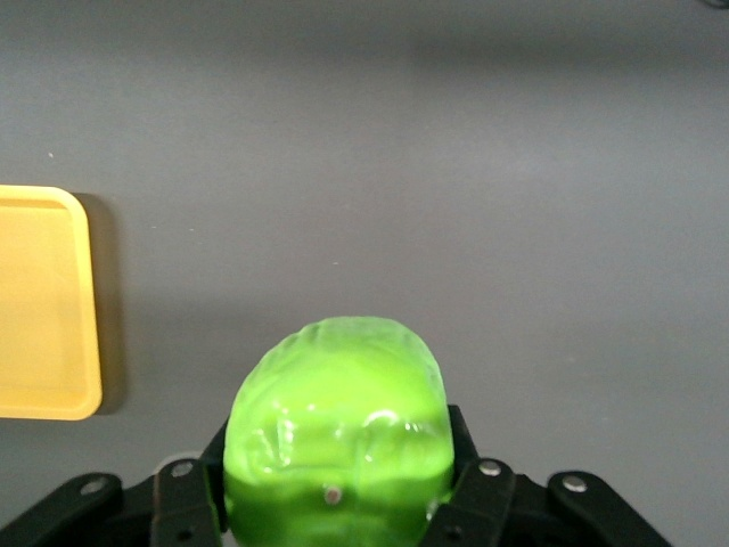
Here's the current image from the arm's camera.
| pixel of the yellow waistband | Yellow waistband not found. |
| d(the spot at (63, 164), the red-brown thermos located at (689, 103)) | Red-brown thermos not found. |
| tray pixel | (40, 302) |
